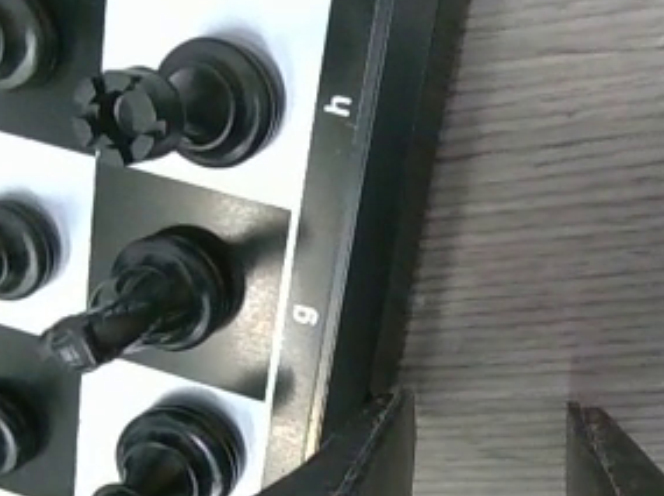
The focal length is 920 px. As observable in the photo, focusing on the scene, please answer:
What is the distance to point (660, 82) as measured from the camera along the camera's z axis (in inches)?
5.06

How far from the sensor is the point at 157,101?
12.8cm

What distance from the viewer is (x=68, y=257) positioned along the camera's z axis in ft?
0.500

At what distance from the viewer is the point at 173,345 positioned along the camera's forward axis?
14.4 cm

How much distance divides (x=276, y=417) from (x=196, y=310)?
21 millimetres

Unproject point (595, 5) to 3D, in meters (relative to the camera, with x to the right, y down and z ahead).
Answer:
(0.038, -0.035, 0.130)

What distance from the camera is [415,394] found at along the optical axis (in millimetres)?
155

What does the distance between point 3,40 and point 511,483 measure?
10.4 cm

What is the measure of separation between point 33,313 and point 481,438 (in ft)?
0.249

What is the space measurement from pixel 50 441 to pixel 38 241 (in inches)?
1.39

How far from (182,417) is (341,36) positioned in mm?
64

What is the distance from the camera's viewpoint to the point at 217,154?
0.443 ft

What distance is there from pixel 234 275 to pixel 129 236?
0.70 inches

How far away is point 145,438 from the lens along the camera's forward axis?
0.150 meters

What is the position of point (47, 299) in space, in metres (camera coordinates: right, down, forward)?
(-0.045, 0.009, 0.156)

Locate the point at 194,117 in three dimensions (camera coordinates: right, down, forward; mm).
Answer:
(-18, -18, 131)

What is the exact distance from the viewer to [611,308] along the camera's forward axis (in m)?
0.139

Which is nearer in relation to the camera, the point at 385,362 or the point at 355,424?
the point at 355,424

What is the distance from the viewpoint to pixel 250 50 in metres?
0.134
